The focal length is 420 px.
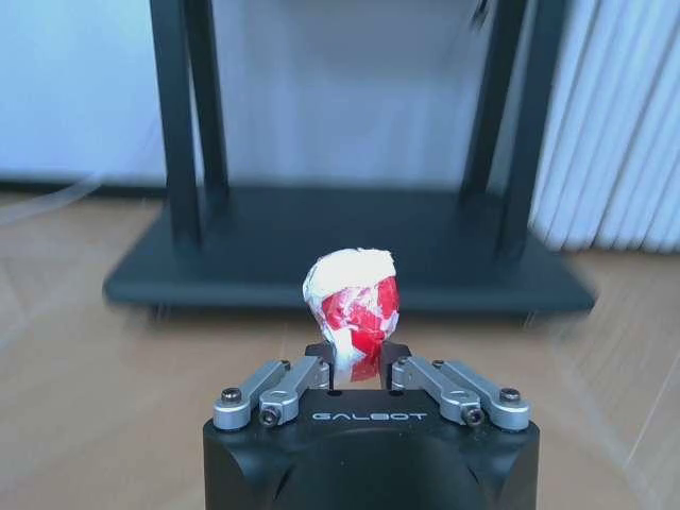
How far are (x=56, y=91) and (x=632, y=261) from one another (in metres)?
1.224

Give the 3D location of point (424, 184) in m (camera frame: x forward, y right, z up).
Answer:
(0.948, 0.202, 0.168)

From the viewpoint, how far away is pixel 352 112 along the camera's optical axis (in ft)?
2.856

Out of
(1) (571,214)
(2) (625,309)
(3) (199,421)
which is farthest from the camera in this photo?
(1) (571,214)

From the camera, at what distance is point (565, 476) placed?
1.436 ft

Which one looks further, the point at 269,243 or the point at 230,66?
the point at 230,66

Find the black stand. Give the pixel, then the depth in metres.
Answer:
[351, 218], 0.759 metres

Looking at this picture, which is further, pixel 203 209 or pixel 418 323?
pixel 203 209

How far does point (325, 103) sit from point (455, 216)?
35.5cm

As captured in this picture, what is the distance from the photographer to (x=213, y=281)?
574 mm

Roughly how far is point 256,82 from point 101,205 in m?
0.471

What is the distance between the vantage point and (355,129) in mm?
889

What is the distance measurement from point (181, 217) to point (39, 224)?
0.464 m

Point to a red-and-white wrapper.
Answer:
(354, 303)

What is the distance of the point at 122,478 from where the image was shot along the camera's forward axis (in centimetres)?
41.7

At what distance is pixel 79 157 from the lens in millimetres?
934

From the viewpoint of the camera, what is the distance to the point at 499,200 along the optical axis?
0.842 m

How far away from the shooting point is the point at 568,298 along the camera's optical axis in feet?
1.890

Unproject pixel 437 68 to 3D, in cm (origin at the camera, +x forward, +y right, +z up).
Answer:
(82.4, 20.2, 37.8)
